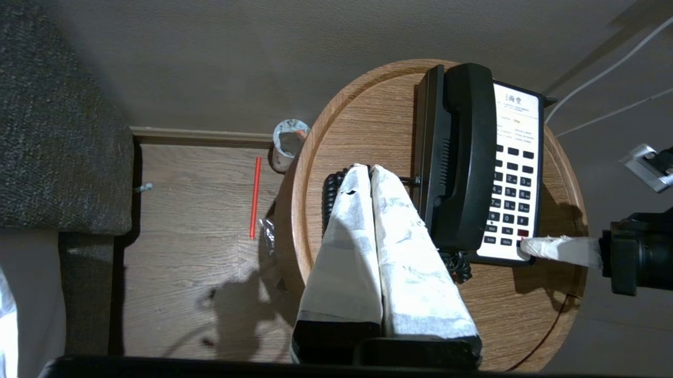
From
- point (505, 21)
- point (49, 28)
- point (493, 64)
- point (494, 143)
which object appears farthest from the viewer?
point (493, 64)

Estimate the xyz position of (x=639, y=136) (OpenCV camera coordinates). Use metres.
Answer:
(0.696, -0.127, 0.781)

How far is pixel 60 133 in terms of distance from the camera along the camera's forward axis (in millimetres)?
429

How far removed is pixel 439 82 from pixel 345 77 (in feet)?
0.983

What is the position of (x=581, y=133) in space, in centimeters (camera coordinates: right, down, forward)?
(66.1, -15.8, 91.7)

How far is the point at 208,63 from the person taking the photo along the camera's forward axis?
1.910 feet

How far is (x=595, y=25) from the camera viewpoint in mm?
508

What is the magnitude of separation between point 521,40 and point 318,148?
0.402 meters

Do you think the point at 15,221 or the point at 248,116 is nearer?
the point at 15,221

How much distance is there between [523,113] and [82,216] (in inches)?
24.34

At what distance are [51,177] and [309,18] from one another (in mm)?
389

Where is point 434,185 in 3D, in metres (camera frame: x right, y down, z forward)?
(0.100, -0.006, 0.358)

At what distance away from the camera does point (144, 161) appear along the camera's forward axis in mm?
905

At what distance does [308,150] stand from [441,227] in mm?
163

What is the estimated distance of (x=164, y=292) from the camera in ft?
2.733

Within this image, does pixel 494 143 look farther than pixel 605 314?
No

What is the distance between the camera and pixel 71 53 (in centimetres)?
47.1

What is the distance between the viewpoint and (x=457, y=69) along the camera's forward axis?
0.375 metres

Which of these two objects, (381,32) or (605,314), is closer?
(381,32)

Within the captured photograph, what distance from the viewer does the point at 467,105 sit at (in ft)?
1.146

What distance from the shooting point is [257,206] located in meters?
0.970

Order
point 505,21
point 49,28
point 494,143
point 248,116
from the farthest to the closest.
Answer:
point 248,116
point 505,21
point 49,28
point 494,143

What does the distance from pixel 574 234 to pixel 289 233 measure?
0.392m
